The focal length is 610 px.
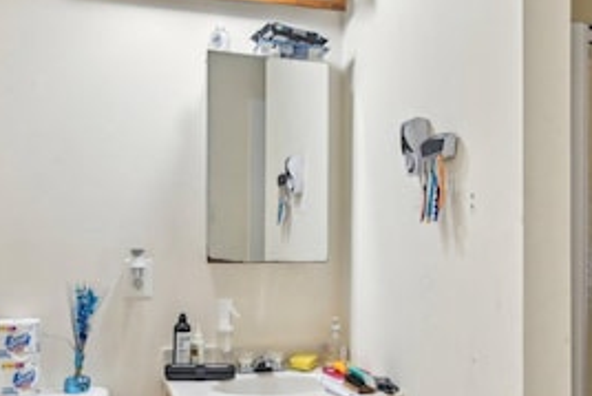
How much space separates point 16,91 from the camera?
2.14m

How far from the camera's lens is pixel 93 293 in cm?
213

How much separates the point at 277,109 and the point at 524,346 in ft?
4.43

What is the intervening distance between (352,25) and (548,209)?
1296 mm

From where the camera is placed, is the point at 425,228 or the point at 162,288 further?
the point at 162,288

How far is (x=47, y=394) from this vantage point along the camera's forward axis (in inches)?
79.6

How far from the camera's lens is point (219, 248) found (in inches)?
89.8

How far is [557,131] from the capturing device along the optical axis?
4.47 feet

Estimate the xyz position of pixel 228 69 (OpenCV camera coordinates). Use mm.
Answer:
(-245, -465, 2295)

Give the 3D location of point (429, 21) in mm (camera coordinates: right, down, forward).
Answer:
(390, -507, 1796)

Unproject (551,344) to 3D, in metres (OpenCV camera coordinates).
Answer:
(0.56, 0.32, 1.31)

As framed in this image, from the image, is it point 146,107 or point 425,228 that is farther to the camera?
point 146,107

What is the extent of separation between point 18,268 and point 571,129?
69.9 inches

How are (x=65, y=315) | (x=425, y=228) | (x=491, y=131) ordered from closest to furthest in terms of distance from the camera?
(x=491, y=131), (x=425, y=228), (x=65, y=315)

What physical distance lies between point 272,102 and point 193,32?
39 cm

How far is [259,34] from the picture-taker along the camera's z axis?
7.55ft

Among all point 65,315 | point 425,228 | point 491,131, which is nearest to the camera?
point 491,131

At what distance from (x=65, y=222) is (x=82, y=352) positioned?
1.50 feet

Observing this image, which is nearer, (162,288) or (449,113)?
(449,113)

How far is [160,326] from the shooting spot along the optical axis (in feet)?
7.29

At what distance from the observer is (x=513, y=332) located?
1331 millimetres

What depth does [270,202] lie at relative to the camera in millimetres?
2330

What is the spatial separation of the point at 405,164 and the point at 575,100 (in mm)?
538
